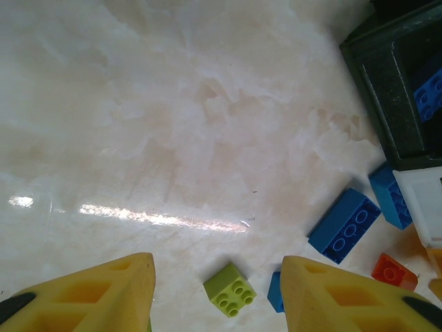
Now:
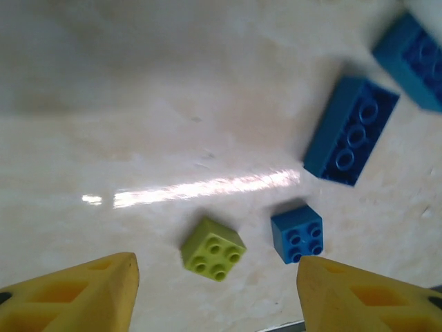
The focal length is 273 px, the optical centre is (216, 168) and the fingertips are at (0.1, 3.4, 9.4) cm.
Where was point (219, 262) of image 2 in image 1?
[235, 301]
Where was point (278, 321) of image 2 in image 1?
out of view
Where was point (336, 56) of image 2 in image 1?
[349, 173]
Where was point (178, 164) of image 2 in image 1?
[229, 219]
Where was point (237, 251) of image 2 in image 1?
[251, 295]
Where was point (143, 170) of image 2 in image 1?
[204, 216]
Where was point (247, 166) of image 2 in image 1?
[273, 232]
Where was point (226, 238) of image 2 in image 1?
[246, 283]
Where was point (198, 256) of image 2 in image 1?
[224, 293]
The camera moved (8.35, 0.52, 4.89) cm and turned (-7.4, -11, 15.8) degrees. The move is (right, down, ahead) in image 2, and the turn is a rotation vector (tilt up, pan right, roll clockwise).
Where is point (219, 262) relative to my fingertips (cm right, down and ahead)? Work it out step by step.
In image 1: (235, 301)
Lens distortion: small
Without the rotation = (235, 301) rotated by (7.4, 11, -15.8) degrees = (317, 248)
Shift in x = 317 - 219 = 98 px
Pixels from centre = 317 - 216 = 101 px
Depth = (focal length * move right - pixels from centre * move ahead) / shift = (273 * 8.35 - 101 * 4.89) / 98 = (2279.55 - 493.89) / 98 = 1785.66 / 98 = 18.2 cm
Right of the camera = (x - centre x) * depth / focal length = (219 - 216) * 18.2 / 273 = 0.2 cm
Down from the camera = (y - centre y) * depth / focal length = (262 - 168) * 18.2 / 273 = 6.3 cm
Offset = (right, down, depth) - fingertips = (0.2, 6.3, 18.2) - (0.1, 3.4, 9.4) = (0.1, 2.9, 8.8) cm
Between the fingers? no
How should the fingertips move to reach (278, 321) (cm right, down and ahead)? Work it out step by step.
In image 1: out of view, so can't triangulate
Estimated depth ≈ 25.2 cm
Right of the camera ≈ 5.8 cm
Down from the camera ≈ 14.3 cm
Offset = (right, down, depth) - fingertips = (5.8, 14.3, 25.2) - (0.1, 3.4, 9.4) = (5.7, 10.9, 15.8) cm
Between the fingers? no
